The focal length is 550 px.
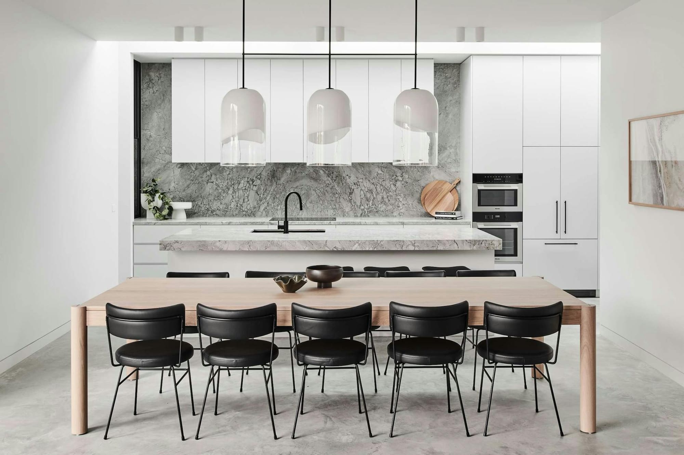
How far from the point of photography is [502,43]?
6527 millimetres

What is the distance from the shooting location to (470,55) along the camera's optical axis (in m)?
6.63

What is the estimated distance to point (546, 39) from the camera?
5.50m

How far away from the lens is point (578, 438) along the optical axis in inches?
119

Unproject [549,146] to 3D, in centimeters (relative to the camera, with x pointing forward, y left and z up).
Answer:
(660, -248, 96)

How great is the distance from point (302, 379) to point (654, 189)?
295 cm

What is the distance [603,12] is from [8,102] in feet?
15.9

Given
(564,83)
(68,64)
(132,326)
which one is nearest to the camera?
(132,326)

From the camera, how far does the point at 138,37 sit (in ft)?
17.8

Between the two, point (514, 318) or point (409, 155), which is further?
point (409, 155)

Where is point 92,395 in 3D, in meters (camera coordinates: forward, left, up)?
(3.65, 1.65, -1.11)

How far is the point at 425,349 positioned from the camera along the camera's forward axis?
318cm

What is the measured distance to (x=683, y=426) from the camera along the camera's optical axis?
125 inches

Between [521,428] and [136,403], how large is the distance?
234 centimetres

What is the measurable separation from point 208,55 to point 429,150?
4166 mm

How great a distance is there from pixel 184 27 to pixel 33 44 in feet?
4.15

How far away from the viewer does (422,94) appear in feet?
11.2

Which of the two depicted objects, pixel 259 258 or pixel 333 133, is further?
pixel 259 258

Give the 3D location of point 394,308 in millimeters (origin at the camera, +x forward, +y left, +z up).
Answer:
(3016, -288, -440)

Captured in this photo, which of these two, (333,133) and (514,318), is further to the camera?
(333,133)

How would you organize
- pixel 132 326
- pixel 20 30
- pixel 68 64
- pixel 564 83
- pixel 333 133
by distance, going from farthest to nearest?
pixel 564 83
pixel 68 64
pixel 20 30
pixel 333 133
pixel 132 326

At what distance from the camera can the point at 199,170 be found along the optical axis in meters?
7.32

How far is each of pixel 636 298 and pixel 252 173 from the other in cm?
478
